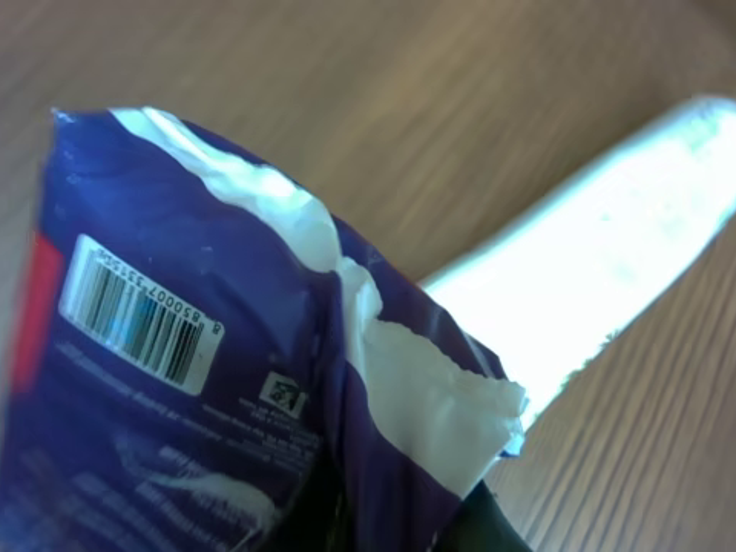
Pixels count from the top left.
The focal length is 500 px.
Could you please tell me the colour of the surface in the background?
Brown
Determine whether the surface at (692, 40) or the purple packet at (198, 384) is closer to the camera.
The purple packet at (198, 384)
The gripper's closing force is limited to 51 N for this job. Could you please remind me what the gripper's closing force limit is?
51 N
Measure the straight-line distance from the purple packet at (198, 384) to the surface at (158, 491).
Roughly 37 mm
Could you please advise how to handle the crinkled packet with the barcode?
Grip it gently but securely, as the packaging is flexible and could crumple or slip.
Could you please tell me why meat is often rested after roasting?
Resting lets the juices settle back through the meat, so less is lost when it is carved.
Estimate how far from the lens the surface at (40, 137) is.
Roughly 181 mm
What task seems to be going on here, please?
A flexible packet seems to be being picked up or moved with a gripper above a wood-grained surface.
